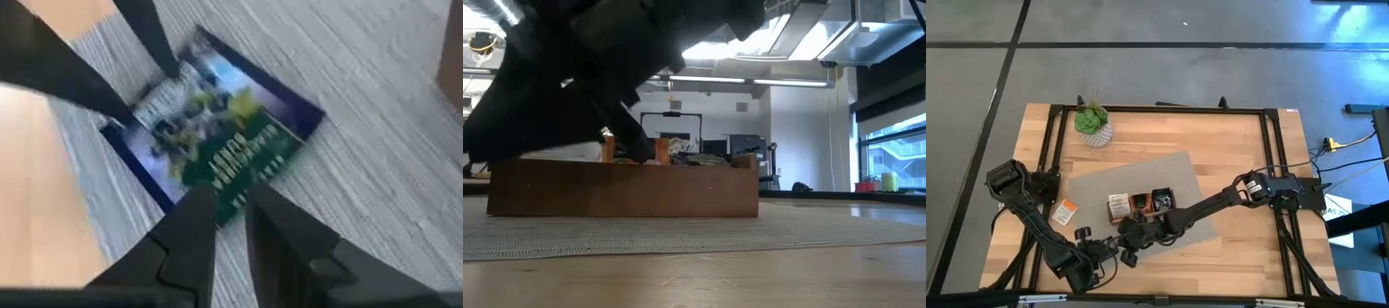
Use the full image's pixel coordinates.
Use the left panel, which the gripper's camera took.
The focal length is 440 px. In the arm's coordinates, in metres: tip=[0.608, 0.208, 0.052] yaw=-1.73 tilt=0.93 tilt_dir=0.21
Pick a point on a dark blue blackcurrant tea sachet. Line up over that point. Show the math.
Dark blue blackcurrant tea sachet: at (213, 128)
Going straight down, the gripper lands at: (284, 249)
Gap right in the picture: about -0.022 m
Gap up in the picture: about 0.049 m
Picture right, in the arm's axes = (cos(yaw), sin(yaw)) = (cos(-1.73), sin(-1.73)) = (-0.159, -0.987)
Picture up, in the arm's axes = (-sin(yaw), cos(yaw)) = (0.987, -0.159)
Move = gap right * picture right + gap up * picture up = -0.022 * (-0.159, -0.987) + 0.049 * (0.987, -0.159) = (0.052, 0.014) m
Goal = tip + move = (0.608, 0.208) + (0.052, 0.014) = (0.660, 0.222) m
Length of the move = sqrt(0.052^2 + 0.014^2) = 0.054 m
Lined up before the move (within 0.02 m)? 0.054 >= 0.02, so no
